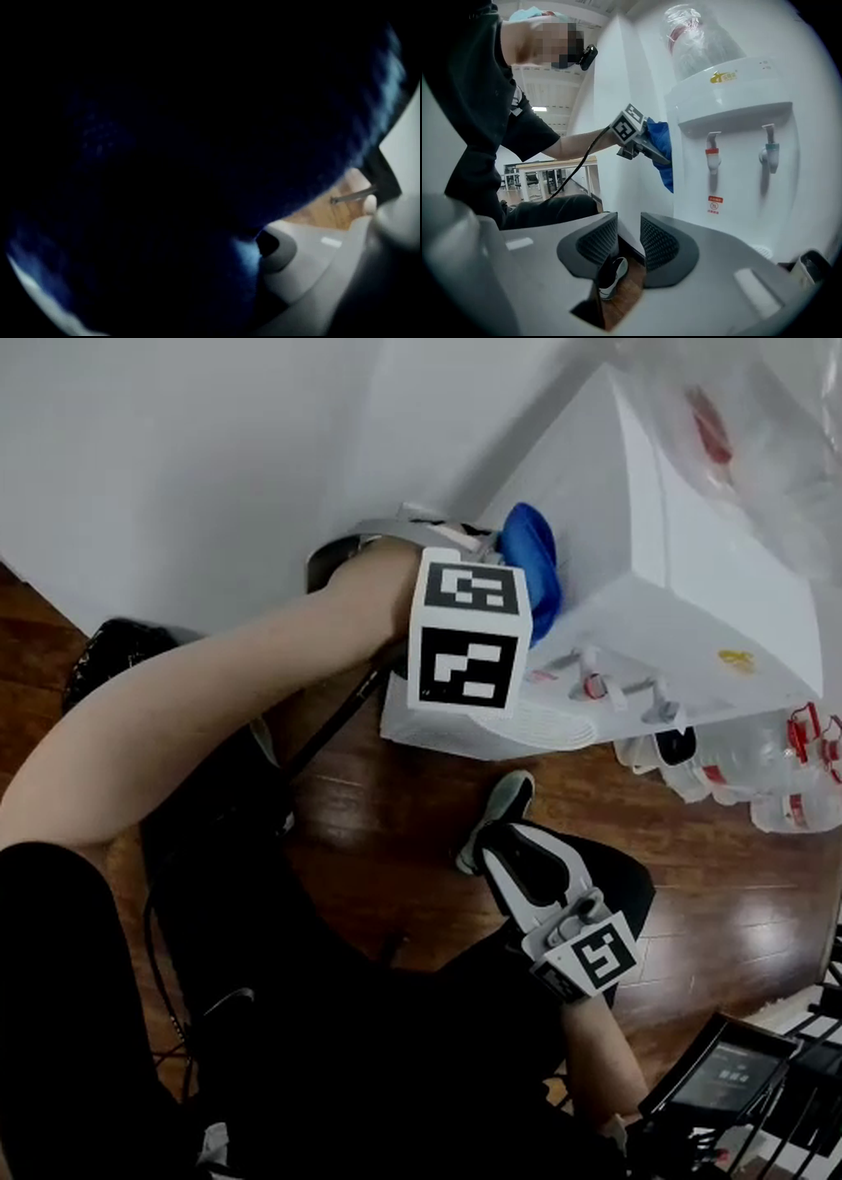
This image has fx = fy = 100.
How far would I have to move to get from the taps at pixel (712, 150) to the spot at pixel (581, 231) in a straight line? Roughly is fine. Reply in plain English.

Between the taps at pixel (712, 150) and the spot at pixel (581, 231), the distance is 8 in.

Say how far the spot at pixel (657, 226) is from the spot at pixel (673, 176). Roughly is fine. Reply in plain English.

A straight line from the spot at pixel (657, 226) to the spot at pixel (673, 176) would be 7 in long.

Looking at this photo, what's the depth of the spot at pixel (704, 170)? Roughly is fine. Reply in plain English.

By my estimate, the spot at pixel (704, 170) is 8 in from the camera.

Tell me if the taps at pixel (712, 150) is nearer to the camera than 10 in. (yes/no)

yes

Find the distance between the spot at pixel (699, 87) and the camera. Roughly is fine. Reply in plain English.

Along the camera's viewing axis, the spot at pixel (699, 87) is 6 in out.

